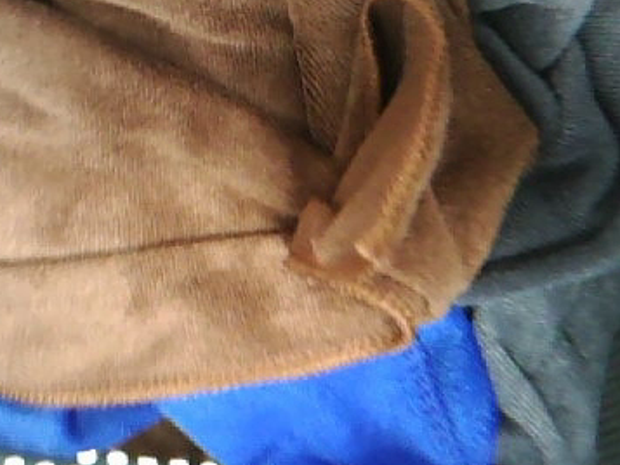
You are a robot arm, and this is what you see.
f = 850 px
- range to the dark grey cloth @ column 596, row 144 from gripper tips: 13 centimeters
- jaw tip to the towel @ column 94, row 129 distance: 11 centimeters
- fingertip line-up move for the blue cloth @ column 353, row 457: 3 centimeters to the right, 9 centimeters down
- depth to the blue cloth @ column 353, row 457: 25 centimeters
